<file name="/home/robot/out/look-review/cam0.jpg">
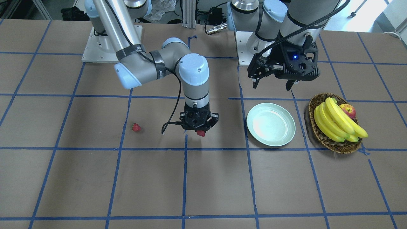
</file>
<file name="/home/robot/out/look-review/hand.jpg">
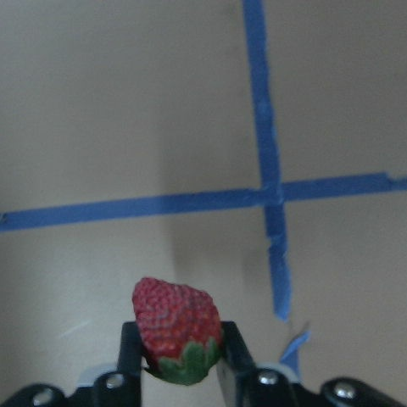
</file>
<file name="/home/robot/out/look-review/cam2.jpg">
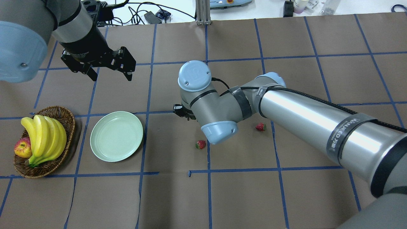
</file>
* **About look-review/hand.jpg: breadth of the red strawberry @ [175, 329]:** 3 cm
